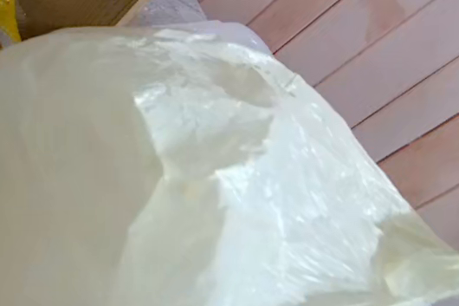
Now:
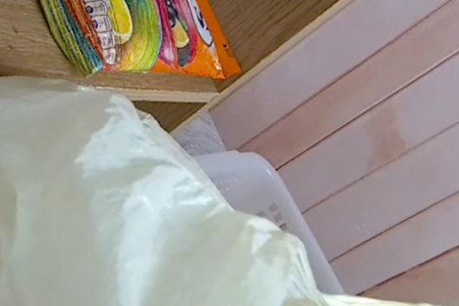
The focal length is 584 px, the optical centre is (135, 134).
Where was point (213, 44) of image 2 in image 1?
out of view
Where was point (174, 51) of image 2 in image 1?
out of view
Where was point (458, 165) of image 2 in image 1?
out of view
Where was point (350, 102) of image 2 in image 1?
out of view
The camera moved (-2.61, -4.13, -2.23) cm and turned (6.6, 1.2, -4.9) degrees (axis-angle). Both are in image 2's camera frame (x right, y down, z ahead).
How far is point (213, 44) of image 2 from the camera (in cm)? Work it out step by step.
In image 1: out of view, so can't triangulate
Estimated depth ≈ 40.3 cm
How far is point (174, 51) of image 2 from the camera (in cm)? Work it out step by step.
In image 1: out of view, so can't triangulate
Estimated depth ≈ 35.6 cm
